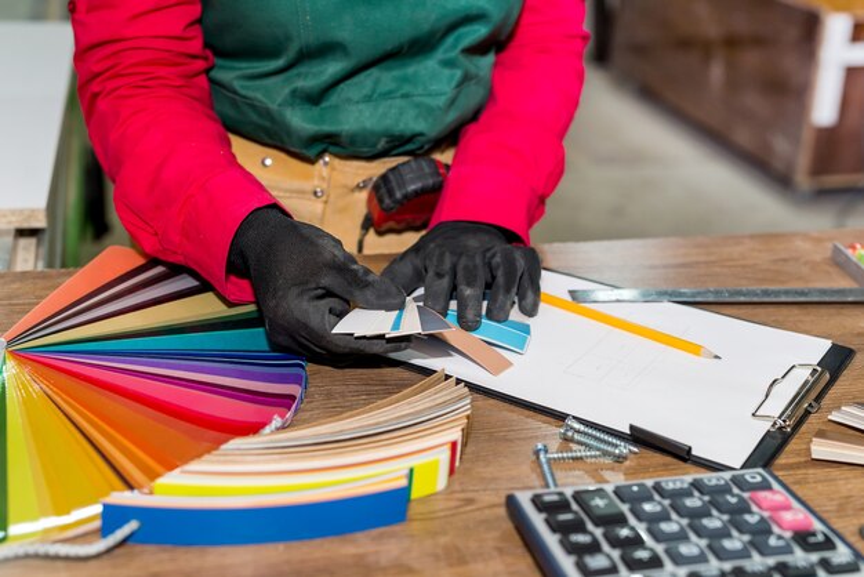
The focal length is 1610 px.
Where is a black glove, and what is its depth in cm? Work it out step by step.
Pixel: (308, 286)
Opposite edges: (240, 225), (388, 352)
Size in pixels = √((388 − 240)² + (352 − 225)²) = 195 px
Actual size ≈ 13.4 cm
Depth = focal length × actual size / size in pixels = 1610 × 13.4 / 195 = 110.6 cm
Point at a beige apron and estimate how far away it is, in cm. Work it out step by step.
Pixel: (327, 189)
Opposite edges: (233, 151), (421, 231)
Size in pixels = √((421 − 233)² + (231 − 151)²) = 204 px
Actual size ≈ 17.8 cm
Depth = focal length × actual size / size in pixels = 1610 × 17.8 / 204 = 140.5 cm
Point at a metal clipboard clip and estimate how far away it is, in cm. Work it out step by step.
Pixel: (798, 399)
Opposite edges: (768, 420), (824, 369)
Size in pixels = √((824 − 768)² + (420 − 369)²) = 76 px
Actual size ≈ 5.1 cm
Depth = focal length × actual size / size in pixels = 1610 × 5.1 / 76 = 108.0 cm
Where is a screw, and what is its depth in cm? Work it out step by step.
Pixel: (599, 434)
Opposite edges: (565, 421), (638, 450)
Size in pixels = √((638 − 565)² + (450 − 421)²) = 79 px
Actual size ≈ 5.0 cm
Depth = focal length × actual size / size in pixels = 1610 × 5.0 / 79 = 101.9 cm
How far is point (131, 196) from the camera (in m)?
1.233
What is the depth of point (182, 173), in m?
1.205
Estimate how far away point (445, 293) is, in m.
1.169
